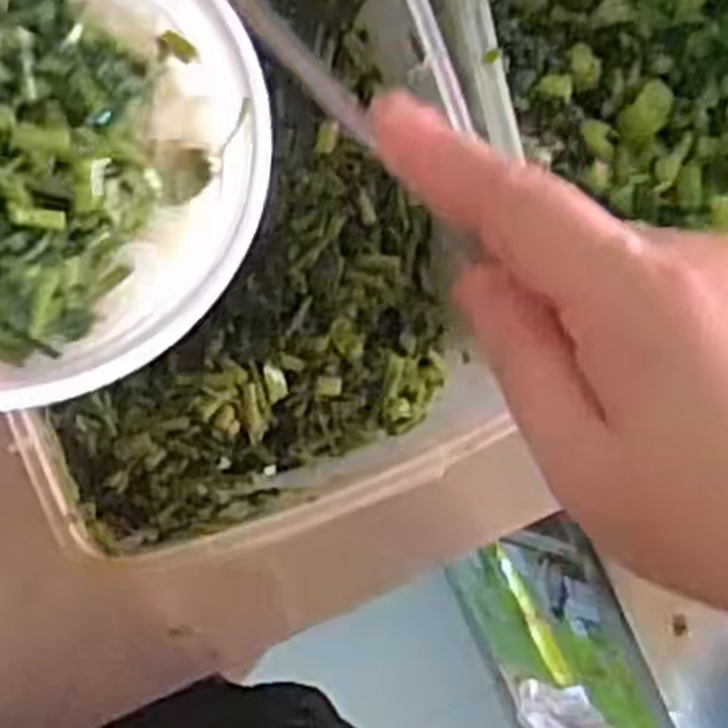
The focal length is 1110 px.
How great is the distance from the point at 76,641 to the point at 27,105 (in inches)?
10.92

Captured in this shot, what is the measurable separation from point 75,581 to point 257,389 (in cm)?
12.9

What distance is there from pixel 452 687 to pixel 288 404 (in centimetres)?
88.8

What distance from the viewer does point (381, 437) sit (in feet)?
1.62

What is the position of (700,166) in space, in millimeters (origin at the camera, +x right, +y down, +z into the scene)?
(150, -89, 533)

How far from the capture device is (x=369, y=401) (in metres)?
0.49

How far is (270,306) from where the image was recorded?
18.76 inches

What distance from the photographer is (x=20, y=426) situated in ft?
1.33

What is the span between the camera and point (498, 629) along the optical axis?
112.7cm

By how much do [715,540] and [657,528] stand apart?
0.01m

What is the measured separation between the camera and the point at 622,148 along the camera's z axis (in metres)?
0.53

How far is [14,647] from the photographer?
0.49 meters

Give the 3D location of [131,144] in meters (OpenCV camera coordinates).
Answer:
(-0.072, -0.067, 0.336)

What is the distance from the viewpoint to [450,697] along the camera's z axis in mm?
1289

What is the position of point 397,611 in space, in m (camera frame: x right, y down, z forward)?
(0.036, 0.294, 1.331)

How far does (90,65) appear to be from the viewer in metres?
0.33
